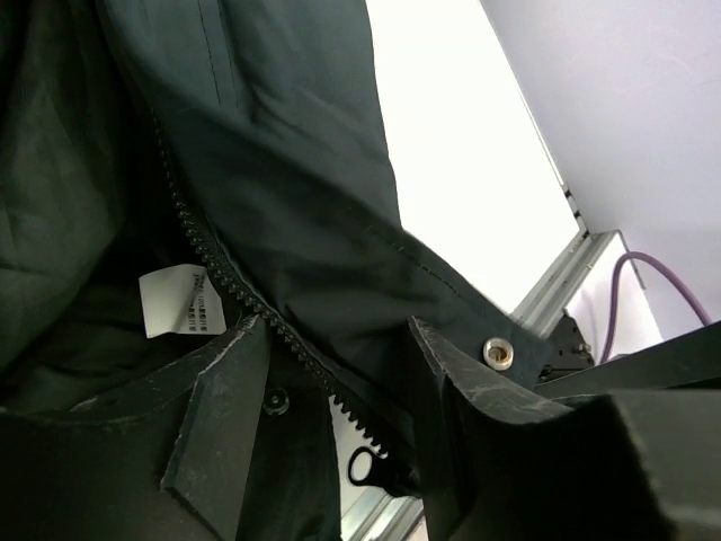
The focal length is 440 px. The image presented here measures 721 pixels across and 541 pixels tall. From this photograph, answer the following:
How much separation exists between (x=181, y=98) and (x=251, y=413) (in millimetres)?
107

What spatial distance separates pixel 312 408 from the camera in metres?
0.26

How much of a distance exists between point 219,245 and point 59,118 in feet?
0.23

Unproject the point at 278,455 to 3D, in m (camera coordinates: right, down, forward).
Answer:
(-0.041, 0.101, 0.247)

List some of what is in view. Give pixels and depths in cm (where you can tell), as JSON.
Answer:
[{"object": "label", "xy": [178, 306]}, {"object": "open zipper", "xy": [215, 265], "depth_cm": 14.8}]

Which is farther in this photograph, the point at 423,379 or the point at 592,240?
the point at 592,240

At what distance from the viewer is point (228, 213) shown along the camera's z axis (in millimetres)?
149

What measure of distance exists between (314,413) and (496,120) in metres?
0.35

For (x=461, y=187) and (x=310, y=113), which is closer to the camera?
(x=310, y=113)

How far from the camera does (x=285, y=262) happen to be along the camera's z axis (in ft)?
0.48

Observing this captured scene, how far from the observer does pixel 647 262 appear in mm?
574

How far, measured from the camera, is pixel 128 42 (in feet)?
0.48

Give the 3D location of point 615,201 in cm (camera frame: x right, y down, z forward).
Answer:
(33.2, -9.3, 55.3)

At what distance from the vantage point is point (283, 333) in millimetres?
146

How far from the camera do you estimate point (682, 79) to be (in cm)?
45.1

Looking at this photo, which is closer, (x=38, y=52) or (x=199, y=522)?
(x=199, y=522)

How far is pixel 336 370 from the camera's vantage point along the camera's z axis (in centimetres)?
14.3

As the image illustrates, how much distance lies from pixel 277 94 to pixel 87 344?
0.439 feet
